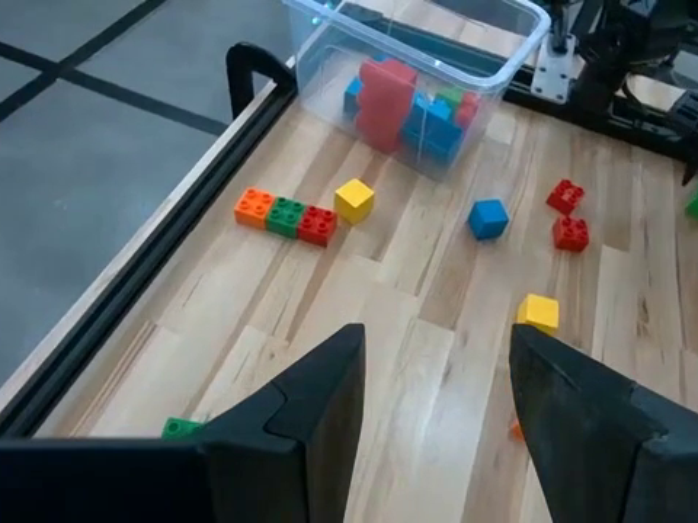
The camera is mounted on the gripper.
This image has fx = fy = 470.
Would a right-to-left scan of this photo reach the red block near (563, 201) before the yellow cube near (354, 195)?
yes
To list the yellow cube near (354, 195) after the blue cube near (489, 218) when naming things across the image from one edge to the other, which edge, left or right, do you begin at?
right
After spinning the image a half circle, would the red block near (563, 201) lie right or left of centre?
left
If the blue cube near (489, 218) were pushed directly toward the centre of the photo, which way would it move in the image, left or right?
left
